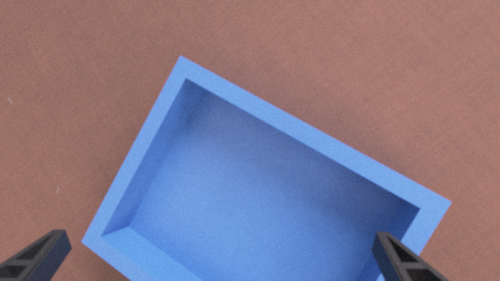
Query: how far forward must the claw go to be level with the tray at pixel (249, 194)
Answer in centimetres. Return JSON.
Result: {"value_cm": 4.3}
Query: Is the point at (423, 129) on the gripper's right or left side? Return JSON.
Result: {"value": "right"}
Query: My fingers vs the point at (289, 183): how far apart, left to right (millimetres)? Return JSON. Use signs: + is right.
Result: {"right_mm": 29}
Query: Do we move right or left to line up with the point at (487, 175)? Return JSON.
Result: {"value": "right"}
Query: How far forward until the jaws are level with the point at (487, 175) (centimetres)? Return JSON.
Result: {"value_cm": 3.2}
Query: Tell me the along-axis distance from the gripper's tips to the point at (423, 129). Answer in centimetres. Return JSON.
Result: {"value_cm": 4.7}
